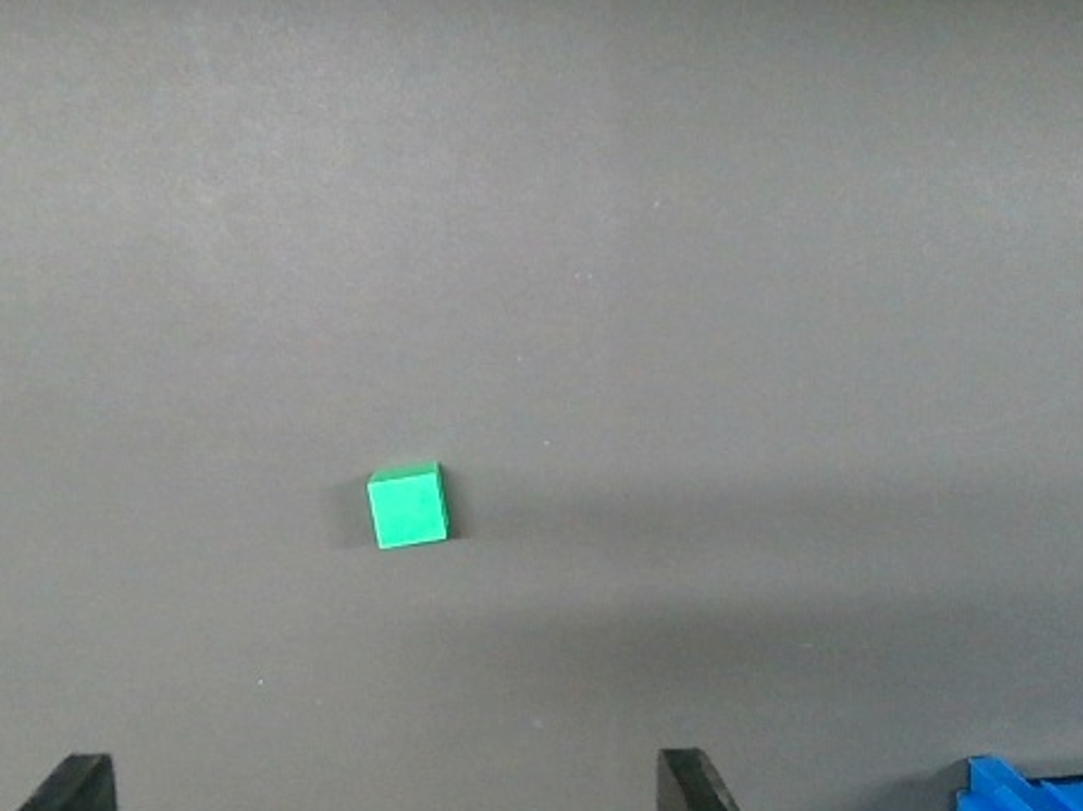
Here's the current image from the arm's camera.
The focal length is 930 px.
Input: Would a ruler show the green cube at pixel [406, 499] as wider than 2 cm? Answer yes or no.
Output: yes
